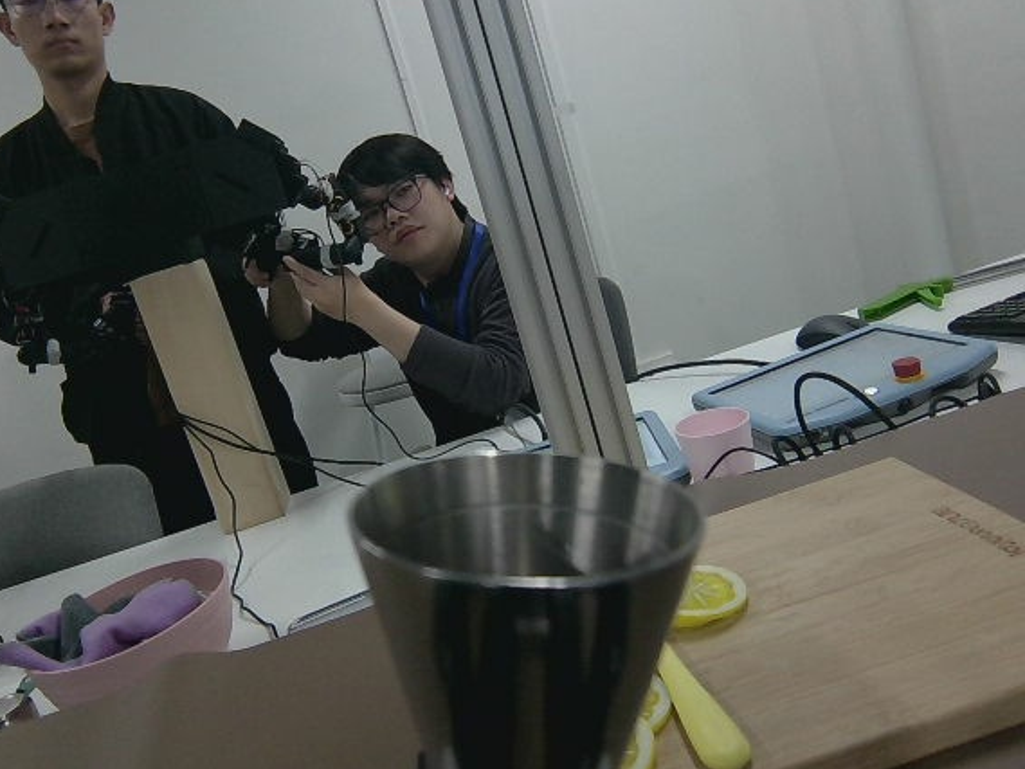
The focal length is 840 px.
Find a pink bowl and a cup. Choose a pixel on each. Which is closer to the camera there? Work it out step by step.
Pink bowl: at (199, 633), depth: about 75.3 cm
Cup: at (710, 431), depth: about 85.6 cm
Depths: 75.3 < 85.6
Closer to the camera: pink bowl
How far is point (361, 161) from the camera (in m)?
1.323
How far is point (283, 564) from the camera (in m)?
1.054
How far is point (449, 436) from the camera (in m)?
1.463
